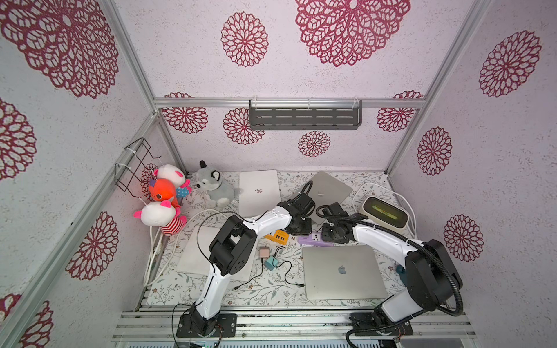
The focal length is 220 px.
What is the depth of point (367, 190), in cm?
115.3
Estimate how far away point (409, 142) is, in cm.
109.1
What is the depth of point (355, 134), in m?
1.106
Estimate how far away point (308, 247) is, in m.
0.946
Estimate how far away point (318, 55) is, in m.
0.820
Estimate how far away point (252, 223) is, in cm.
58.0
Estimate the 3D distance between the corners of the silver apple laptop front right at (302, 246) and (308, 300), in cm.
21.6
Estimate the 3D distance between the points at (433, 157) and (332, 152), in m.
0.458
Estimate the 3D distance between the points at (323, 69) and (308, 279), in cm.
83.4
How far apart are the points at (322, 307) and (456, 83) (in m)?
0.980
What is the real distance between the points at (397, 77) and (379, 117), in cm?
18.4
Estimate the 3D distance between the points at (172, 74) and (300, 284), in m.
0.976
